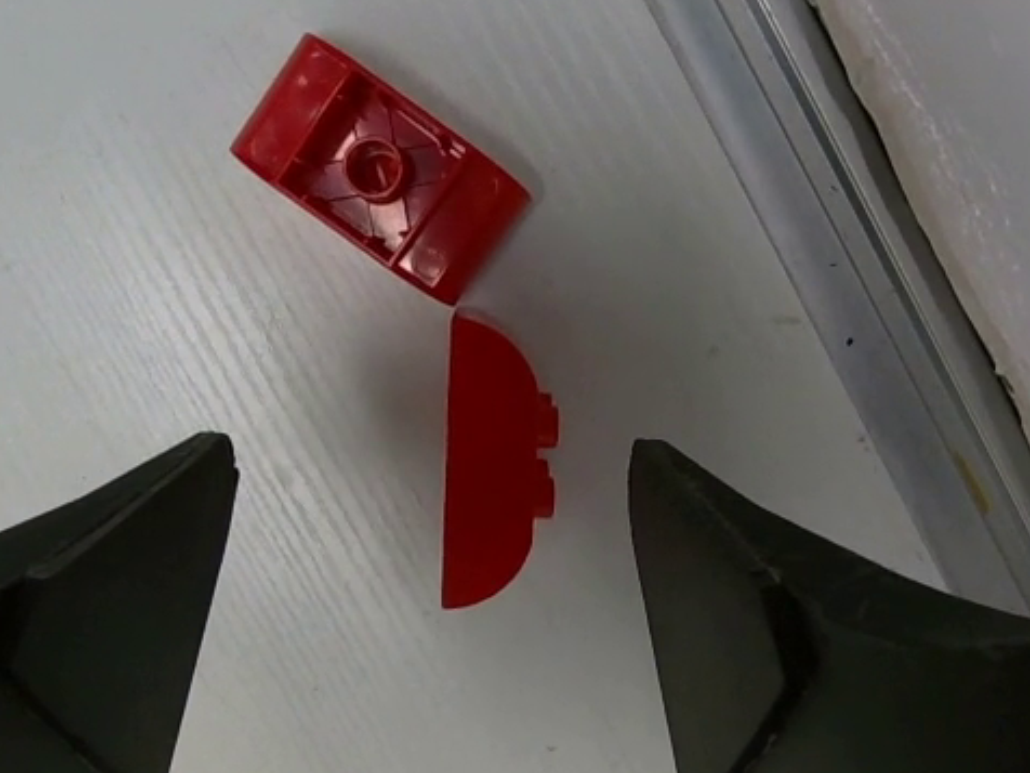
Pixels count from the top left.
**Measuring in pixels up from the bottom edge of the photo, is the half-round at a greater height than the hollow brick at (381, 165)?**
No.

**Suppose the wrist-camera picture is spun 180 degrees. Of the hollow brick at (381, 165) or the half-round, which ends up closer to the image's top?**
The half-round.

